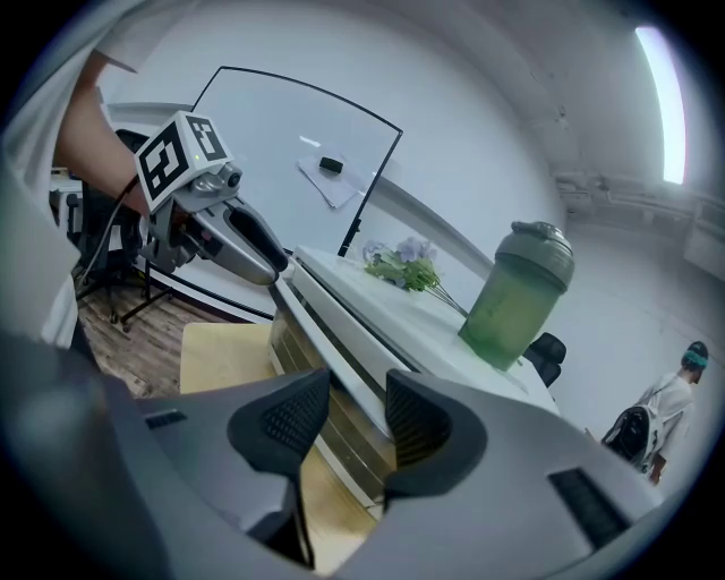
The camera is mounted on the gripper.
The spot at (x=203, y=281) closer than 2000 mm to the lens? Reply YES or NO. Answer: YES.
What's the distance from my viewpoint to the spot at (x=237, y=242)? Reply in plain English. Answer: The distance from the camera to the spot at (x=237, y=242) is 146 mm.
I want to know how far the spot at (x=448, y=173) is from the camera. Reply in plain English. Answer: The depth of the spot at (x=448, y=173) is 1021 mm.
Check which of the spot at (x=322, y=242) and the spot at (x=440, y=329) is farther from the camera. Reply in plain English. Answer: Comparing how far the spot at (x=322, y=242) and the spot at (x=440, y=329) are from the camera, the farther is the spot at (x=322, y=242).
Does the spot at (x=514, y=355) appear deeper in the image than the spot at (x=462, y=252)? Reply YES or NO. Answer: NO.
